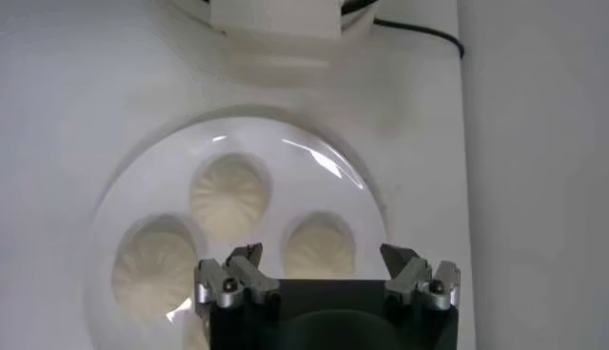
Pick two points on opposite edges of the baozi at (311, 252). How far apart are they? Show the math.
True span ≈ 7.9 cm
Edges: (284, 252), (353, 252)
Apparent span = 353 - 284 = 69 px
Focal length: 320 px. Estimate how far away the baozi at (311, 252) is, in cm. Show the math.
Depth = focal length · true span / apparent span = 320 · 7.9 / 69 = 36.6 cm
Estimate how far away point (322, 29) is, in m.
0.198
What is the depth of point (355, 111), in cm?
39.9
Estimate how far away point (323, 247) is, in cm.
36.0
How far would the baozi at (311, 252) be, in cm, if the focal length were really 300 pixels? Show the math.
Depth = focal length · true span / apparent span = 300 · 7.9 / 69 = 34.3 cm
